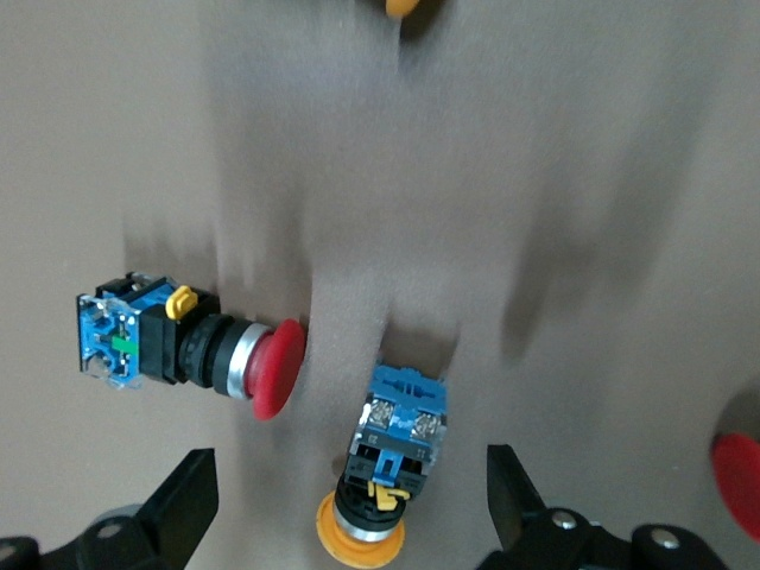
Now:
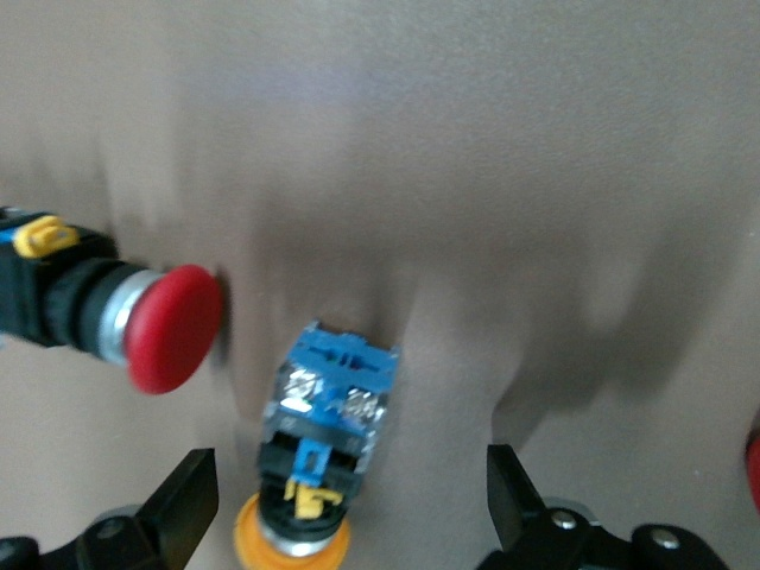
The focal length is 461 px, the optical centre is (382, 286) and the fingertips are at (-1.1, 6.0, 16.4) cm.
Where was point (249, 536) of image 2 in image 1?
[329, 527]
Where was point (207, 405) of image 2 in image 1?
[292, 423]
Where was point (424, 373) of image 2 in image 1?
[463, 395]
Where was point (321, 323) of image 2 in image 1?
[384, 359]
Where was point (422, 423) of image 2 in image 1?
[460, 434]
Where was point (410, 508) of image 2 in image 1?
[449, 504]
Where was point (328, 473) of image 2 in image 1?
[400, 476]
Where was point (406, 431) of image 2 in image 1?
[448, 441]
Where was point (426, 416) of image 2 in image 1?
[464, 429]
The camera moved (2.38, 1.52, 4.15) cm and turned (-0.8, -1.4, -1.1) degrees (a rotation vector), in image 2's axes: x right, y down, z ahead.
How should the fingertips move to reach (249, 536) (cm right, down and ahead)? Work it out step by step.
Same point in image 1: (329, 527)
Lens distortion: small
With the camera's turn undone = (329, 527) rotated by (0.8, 1.4, 1.1) degrees = (336, 517)
Parallax in x = 336 - 249 = 87 px
Pixels from centre = 336 - 382 = -46 px
Depth = (focal length * move right - pixels from centre * move ahead) / parallax = (461 * 2.38 - (-46) * 4.15) / 87 = (1097.18 - (-190.9)) / 87 = 1288.08 / 87 = 14.8 cm
Right of the camera = (x - centre x) * depth / focal length = (249 - 382) * 14.8 / 461 = -4.3 cm
Down from the camera = (y - centre y) * depth / focal length = (536 - 286) * 14.8 / 461 = 8.0 cm
From the fingertips = (right, down, depth) - fingertips = (-4.3, 8.0, 14.8) - (-1.1, 6.0, 16.4) = (-3.2, 2.0, -1.6) cm
Would the fingertips close on that exact spot? no
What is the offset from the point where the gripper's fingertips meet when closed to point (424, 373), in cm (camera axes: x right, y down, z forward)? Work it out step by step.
Same point in image 1: (463, 395)
Lens distortion: small
With the camera's turn undone = (463, 395) rotated by (0.8, 1.4, 1.1) degrees = (472, 390)
Parallax in x = 472 - 424 = 48 px
Pixels from centre = 472 - 382 = 90 px
Depth = (focal length * move right - pixels from centre * move ahead) / parallax = (461 * 2.38 - 90 * 4.15) / 48 = (1097.18 - 373.5) / 48 = 723.68 / 48 = 15.1 cm
Right of the camera = (x - centre x) * depth / focal length = (424 - 382) * 15.1 / 461 = 1.4 cm
Down from the camera = (y - centre y) * depth / focal length = (373 - 286) * 15.1 / 461 = 2.8 cm
From the fingertips = (right, down, depth) - fingertips = (1.4, 2.8, 15.1) - (-1.1, 6.0, 16.4) = (2.5, -3.2, -1.3) cm
Would the fingertips close on that exact spot? no
